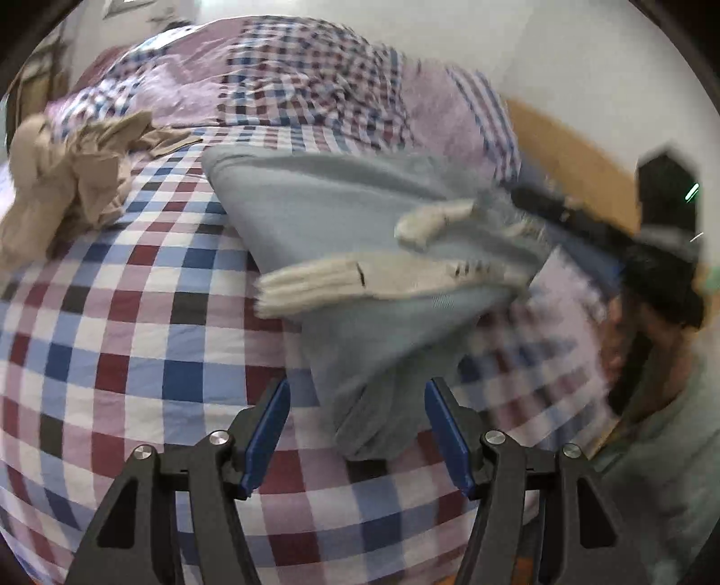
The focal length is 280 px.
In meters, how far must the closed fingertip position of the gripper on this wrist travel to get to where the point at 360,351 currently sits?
0.022

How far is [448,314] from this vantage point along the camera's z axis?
0.133 metres

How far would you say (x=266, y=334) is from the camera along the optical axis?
169 mm

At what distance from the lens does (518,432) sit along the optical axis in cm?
18.6

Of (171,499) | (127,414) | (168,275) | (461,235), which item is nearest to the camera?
(171,499)

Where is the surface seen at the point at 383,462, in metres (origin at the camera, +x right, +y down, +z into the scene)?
(0.017, 0.088, 0.145)

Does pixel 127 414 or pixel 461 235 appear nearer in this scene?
pixel 127 414

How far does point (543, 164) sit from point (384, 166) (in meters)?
1.155

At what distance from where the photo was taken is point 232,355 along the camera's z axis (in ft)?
0.502

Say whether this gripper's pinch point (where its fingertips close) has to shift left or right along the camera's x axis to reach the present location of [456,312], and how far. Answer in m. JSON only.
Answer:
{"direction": "right", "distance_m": 0.052}

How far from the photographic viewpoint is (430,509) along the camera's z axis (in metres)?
0.134

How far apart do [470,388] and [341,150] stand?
48.5 centimetres

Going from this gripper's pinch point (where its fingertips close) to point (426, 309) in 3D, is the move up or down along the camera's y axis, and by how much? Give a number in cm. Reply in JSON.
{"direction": "up", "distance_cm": 3.6}

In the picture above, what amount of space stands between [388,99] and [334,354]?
896mm

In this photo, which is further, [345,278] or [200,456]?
[345,278]

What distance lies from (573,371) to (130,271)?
468mm

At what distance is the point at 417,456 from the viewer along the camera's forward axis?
15.4 centimetres

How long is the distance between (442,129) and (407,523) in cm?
89.9

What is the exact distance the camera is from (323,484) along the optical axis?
128 millimetres

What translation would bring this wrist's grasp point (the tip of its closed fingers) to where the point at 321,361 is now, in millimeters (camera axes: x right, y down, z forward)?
(-16, -11, 1)

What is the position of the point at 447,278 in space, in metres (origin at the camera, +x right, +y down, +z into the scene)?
(0.051, -0.019, 0.148)

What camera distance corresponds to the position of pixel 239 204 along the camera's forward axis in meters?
0.159

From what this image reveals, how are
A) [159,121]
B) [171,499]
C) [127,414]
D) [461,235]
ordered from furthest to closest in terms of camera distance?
[159,121] > [461,235] > [127,414] > [171,499]

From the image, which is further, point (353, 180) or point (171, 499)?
point (353, 180)

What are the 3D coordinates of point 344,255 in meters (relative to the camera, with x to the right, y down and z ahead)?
(-0.005, -0.029, 0.136)

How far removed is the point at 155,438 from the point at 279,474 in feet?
0.232

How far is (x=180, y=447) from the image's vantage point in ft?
0.366
